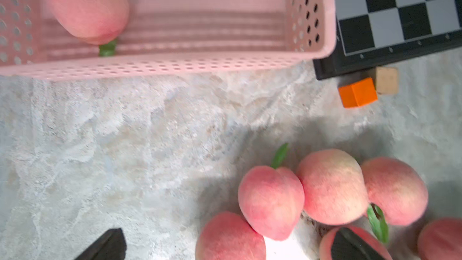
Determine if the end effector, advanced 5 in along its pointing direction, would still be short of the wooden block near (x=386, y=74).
Yes
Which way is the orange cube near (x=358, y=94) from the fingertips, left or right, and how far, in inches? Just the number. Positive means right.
6.7
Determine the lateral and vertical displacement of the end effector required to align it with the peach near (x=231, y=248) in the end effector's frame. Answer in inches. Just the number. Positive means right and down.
(0.2, 5.0)
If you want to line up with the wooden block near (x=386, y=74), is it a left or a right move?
right
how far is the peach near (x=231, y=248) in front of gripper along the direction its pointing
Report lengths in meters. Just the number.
0.077
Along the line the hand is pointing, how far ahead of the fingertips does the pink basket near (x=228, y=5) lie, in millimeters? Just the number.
252
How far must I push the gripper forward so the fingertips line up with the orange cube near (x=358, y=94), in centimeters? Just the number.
19.5
